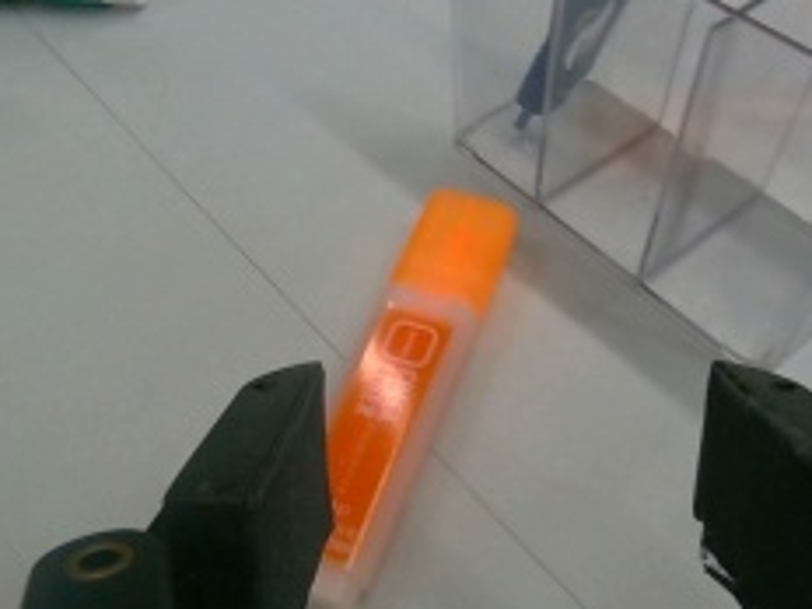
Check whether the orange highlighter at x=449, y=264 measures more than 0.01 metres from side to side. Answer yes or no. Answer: Yes.
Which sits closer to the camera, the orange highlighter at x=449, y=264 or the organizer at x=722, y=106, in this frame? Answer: The organizer.
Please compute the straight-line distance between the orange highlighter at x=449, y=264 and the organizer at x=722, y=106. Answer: ~7.5 centimetres.
